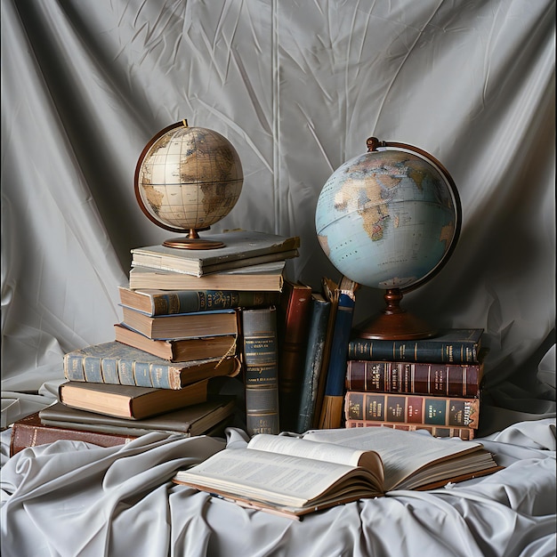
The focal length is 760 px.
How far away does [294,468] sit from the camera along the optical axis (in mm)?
1365

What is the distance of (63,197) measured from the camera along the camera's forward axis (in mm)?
2230

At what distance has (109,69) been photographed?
2.24 metres

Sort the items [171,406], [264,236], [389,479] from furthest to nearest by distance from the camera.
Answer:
[264,236] → [171,406] → [389,479]

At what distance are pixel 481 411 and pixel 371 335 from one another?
368mm

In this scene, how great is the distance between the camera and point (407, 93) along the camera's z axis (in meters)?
2.13

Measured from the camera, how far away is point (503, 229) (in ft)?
6.91

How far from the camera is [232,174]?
1.85m

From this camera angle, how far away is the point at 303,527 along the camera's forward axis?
4.11 feet

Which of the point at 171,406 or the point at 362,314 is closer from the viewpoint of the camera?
the point at 171,406

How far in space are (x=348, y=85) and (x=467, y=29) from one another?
354mm

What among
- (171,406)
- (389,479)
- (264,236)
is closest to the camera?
(389,479)

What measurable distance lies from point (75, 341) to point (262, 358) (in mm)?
819

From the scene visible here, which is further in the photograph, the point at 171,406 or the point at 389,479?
the point at 171,406

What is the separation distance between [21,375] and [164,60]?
1012 mm

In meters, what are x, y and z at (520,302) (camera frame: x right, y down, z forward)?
(0.67, 0.07, 2.11)

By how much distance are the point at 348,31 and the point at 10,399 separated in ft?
4.54

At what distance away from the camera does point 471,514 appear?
129 centimetres

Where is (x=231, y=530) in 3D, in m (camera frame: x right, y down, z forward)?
(-0.08, 0.43, 1.27)

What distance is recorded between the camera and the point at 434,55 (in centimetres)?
209

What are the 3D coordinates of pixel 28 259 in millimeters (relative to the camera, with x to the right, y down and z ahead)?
(-761, -58, 2299)

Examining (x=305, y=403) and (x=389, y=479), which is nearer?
(x=389, y=479)

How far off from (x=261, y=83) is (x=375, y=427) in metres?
1.07
